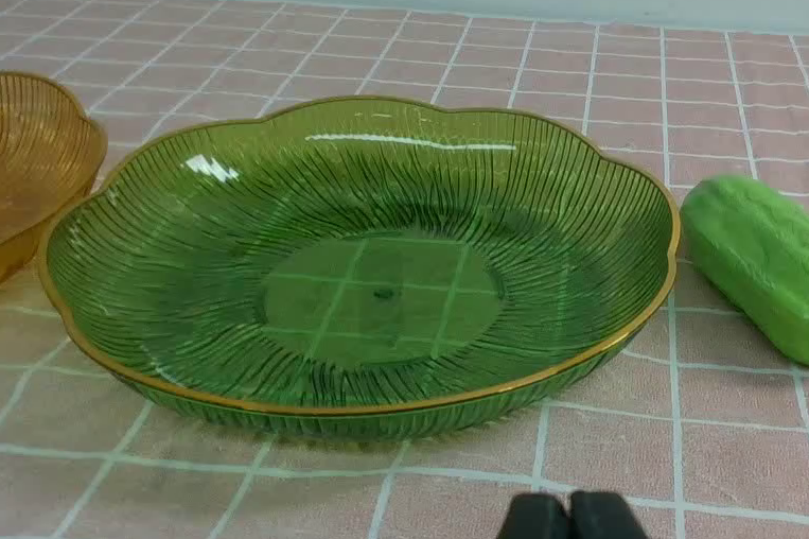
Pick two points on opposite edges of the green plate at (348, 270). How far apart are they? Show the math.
Actual span ≈ 23.2 cm
Edges: (43, 244), (666, 292)
Apparent span = √((666 - 43)² + (292 - 244)²) = 625 px
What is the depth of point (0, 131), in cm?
47.8
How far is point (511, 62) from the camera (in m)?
0.65
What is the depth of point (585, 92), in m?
0.61
